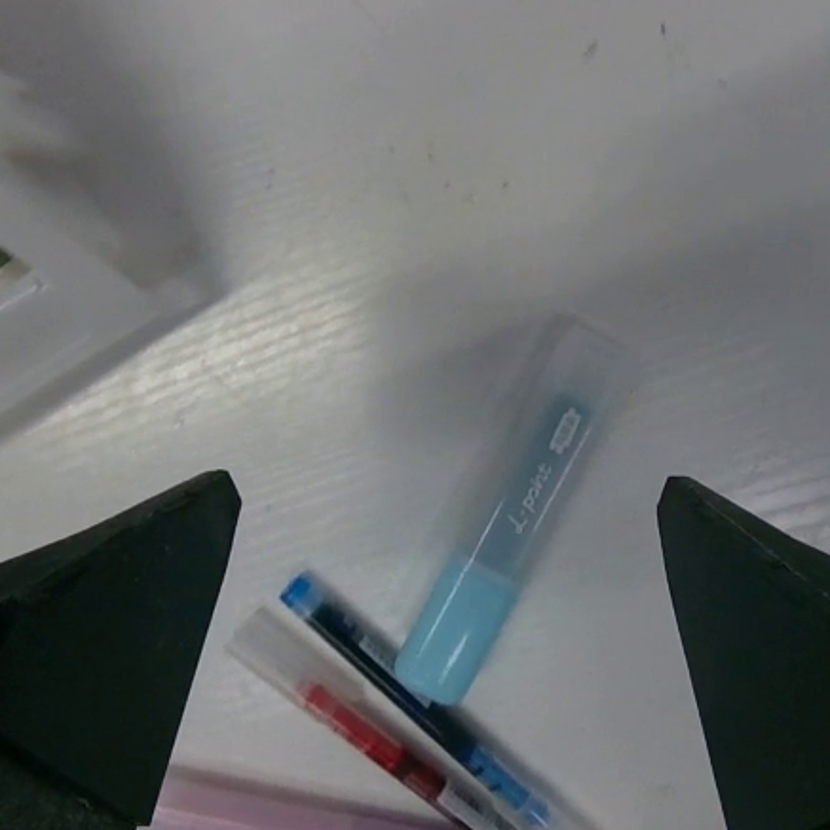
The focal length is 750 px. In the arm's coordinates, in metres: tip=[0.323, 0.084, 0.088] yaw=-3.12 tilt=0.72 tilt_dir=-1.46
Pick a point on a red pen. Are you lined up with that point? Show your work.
Red pen: pixel (263, 646)
Going straight down, the gripper lands at: (472, 427)
Error right in the image ≈ -0.067 m
Error up in the image ≈ -0.072 m
Image right, in the arm's axes = (cos(yaw), sin(yaw)) = (cos(-3.12), sin(-3.12)) = (-1.000, -0.022)
Image up, in the arm's axes = (-sin(yaw), cos(yaw)) = (0.022, -1.000)
Move = error right × image right + error up × image up = -0.067 × (-1.000, -0.022) + (-0.072) × (0.022, -1.000) = (0.065, 0.073) m
Target = tip + move = (0.323, 0.084) + (0.065, 0.073) = (0.388, 0.157) m
Length of the move = √(0.065² + 0.073²) = 0.098 m
Lined up (within 0.02 m)? 0.098 ≥ 0.02, so no
